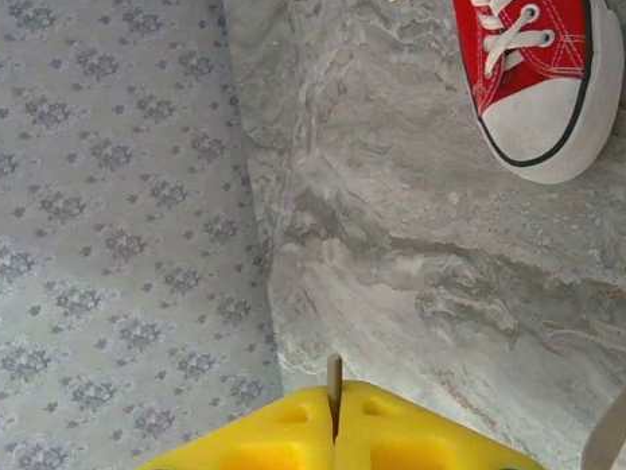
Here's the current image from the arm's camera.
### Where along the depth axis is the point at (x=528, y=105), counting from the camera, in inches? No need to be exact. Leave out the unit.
11

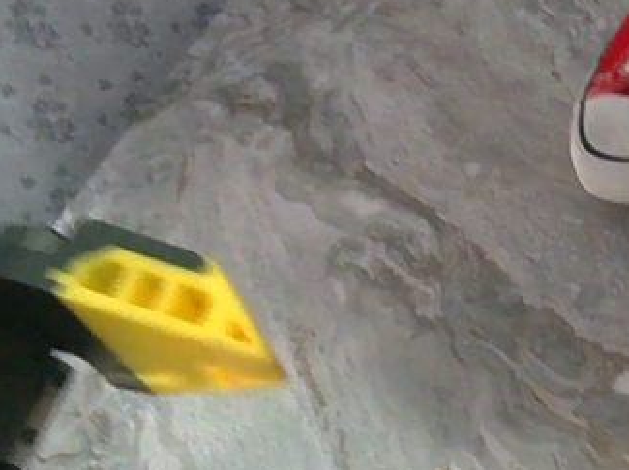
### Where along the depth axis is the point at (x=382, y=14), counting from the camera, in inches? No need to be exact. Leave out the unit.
24

